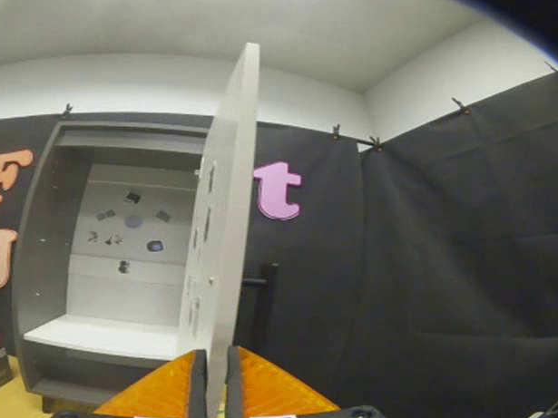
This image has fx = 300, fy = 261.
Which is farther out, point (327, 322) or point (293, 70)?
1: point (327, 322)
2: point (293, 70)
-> 2: point (293, 70)
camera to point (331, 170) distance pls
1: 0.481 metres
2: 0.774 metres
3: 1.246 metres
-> 3: 1.246 metres
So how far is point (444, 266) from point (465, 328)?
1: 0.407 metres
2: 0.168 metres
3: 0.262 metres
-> 3: 0.262 metres
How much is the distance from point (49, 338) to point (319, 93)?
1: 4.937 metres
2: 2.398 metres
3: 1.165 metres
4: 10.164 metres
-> 2: 2.398 metres
